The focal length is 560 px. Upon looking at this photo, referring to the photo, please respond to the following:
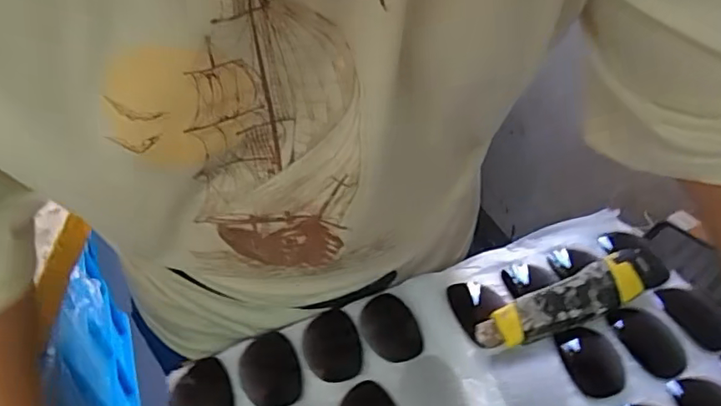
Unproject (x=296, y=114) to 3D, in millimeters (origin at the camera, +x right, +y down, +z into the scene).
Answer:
(-34, -47, 295)

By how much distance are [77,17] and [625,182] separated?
3.271 feet

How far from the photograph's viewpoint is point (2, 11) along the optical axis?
0.224m

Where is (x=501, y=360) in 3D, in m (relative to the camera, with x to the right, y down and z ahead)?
(0.106, 0.119, 0.420)

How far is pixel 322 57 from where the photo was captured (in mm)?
271

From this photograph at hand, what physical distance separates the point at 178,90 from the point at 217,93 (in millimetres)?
18

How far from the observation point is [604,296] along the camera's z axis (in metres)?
0.435

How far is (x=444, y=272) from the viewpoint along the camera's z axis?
1.561 feet

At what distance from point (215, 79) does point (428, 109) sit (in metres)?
0.110

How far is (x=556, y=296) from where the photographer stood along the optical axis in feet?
1.431

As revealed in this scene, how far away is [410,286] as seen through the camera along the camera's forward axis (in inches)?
18.08

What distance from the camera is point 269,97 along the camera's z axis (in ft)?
0.916

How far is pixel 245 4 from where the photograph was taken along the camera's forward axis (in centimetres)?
23.4

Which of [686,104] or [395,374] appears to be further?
[395,374]

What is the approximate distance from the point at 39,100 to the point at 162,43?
0.218 ft

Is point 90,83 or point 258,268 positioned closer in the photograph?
point 90,83

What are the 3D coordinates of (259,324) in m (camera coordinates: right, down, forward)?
(-0.091, 0.109, 0.501)

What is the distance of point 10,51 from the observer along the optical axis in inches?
9.31

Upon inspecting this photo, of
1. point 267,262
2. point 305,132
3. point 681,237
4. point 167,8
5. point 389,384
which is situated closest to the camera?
point 167,8

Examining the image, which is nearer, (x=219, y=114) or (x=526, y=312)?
(x=219, y=114)

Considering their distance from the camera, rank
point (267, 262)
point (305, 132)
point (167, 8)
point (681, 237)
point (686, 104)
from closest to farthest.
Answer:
point (167, 8), point (686, 104), point (305, 132), point (267, 262), point (681, 237)

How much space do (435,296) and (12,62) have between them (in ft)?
1.086

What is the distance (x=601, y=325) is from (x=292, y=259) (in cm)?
25.6
